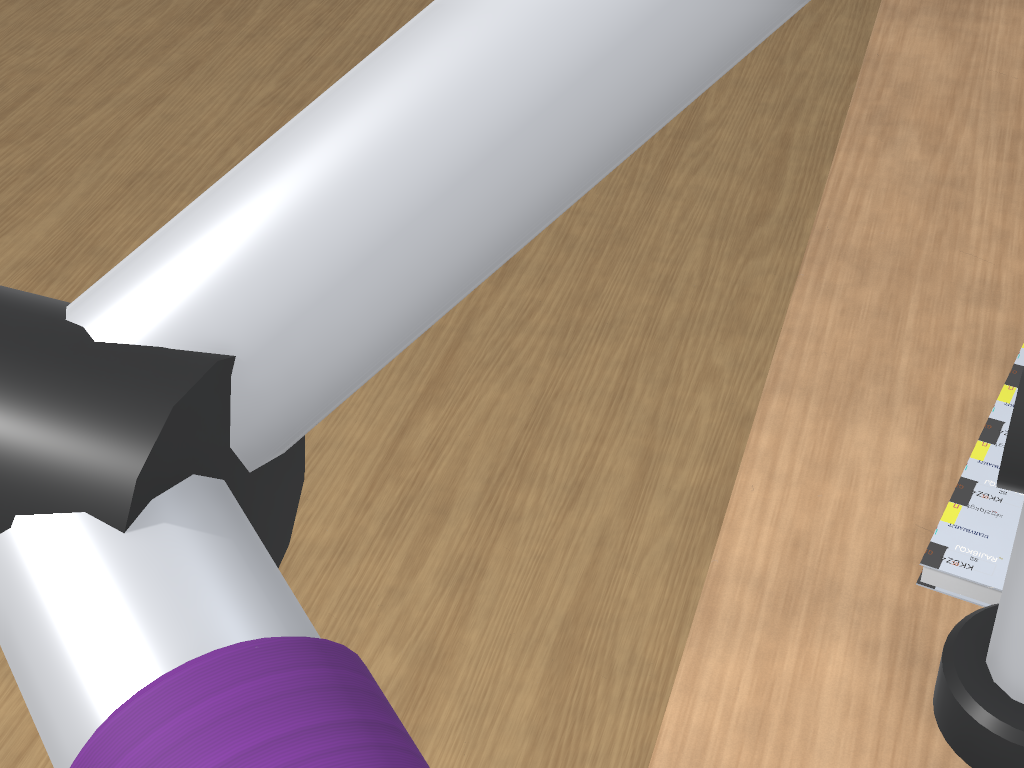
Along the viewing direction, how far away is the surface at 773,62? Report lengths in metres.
2.95 m.
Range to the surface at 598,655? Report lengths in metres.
1.76 m.
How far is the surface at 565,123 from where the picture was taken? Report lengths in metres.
0.29 m.
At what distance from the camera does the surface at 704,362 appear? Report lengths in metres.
2.20 m.
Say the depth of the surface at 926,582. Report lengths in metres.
0.72 m.
